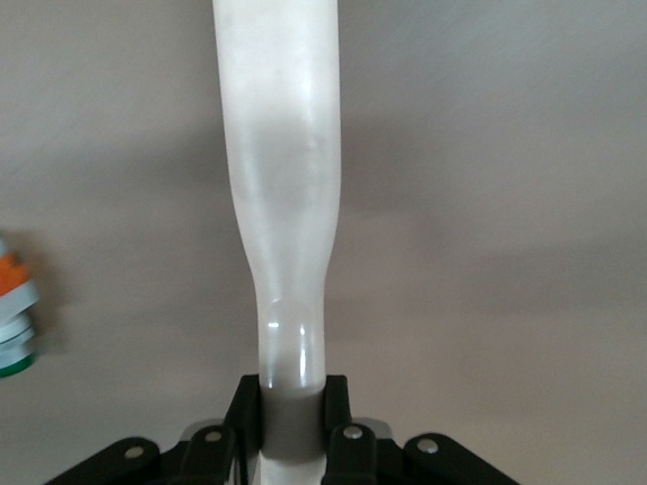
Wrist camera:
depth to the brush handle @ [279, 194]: 15 centimeters
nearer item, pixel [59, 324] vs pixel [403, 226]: pixel [403, 226]
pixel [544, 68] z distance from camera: 19 centimeters
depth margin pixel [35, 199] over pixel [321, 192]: 8 centimeters
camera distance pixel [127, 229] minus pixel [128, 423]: -5 centimeters
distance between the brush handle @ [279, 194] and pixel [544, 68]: 13 centimeters
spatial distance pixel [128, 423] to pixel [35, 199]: 15 centimeters
